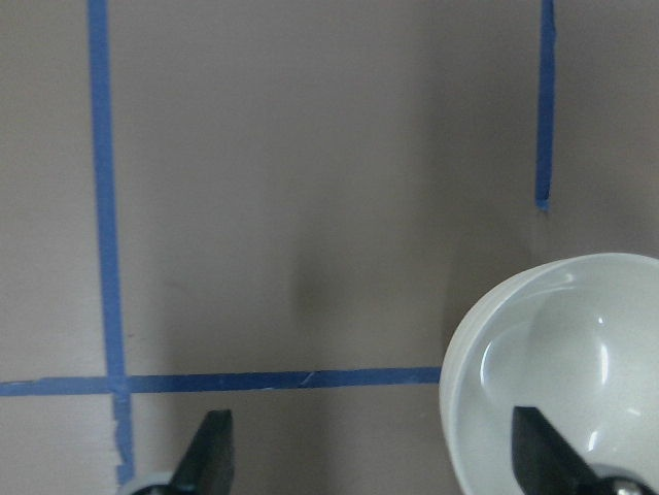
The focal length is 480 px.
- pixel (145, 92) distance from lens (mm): 251
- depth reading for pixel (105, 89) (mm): 249
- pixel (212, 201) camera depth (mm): 259
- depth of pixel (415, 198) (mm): 271
